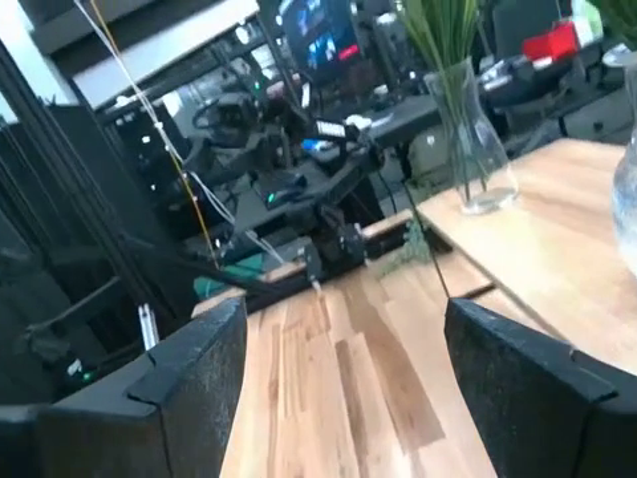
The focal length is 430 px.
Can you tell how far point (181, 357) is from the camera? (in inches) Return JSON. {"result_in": 2.8}
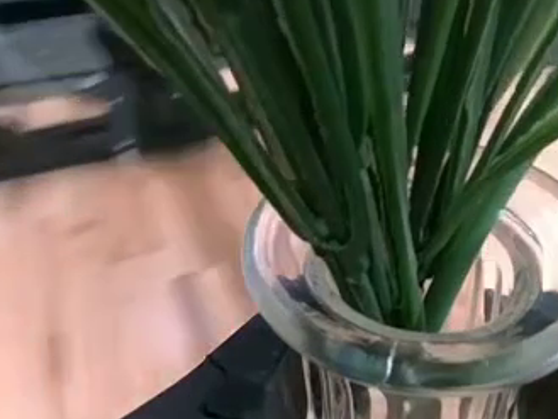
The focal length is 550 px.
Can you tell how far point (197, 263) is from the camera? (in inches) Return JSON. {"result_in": 20.3}
